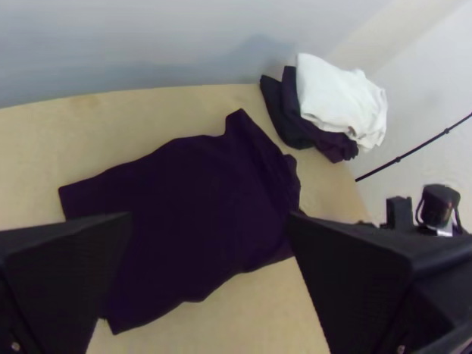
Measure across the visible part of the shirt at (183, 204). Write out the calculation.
True span: about 18.9 cm
Edges: (159, 147), (219, 286)
Span in the image = sqrt((219 - 159)^2 + (286 - 147)^2) = 151 px
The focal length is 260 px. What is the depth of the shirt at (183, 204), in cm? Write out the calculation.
Depth = focal length * true span / span in the image = 260 * 18.9 / 151 = 32.5 cm
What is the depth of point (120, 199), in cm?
28.2
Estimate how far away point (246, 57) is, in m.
0.691
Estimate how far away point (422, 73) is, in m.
1.233
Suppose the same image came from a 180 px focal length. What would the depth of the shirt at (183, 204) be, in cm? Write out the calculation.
Depth = focal length * true span / span in the image = 180 * 18.9 / 151 = 22.5 cm
